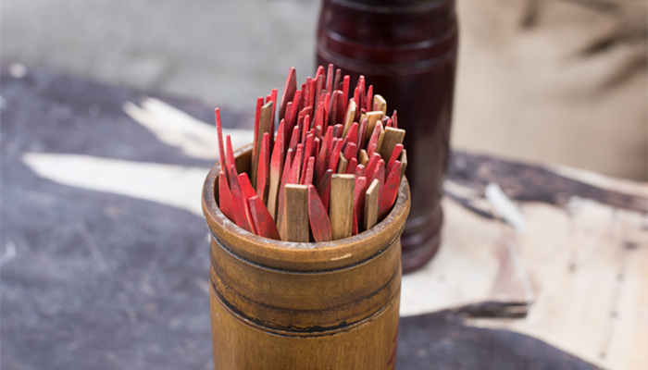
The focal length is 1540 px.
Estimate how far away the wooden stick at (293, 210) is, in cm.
62.4
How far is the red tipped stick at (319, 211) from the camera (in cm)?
62.5
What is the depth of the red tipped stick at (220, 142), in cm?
65.1
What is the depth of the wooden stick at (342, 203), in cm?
62.6
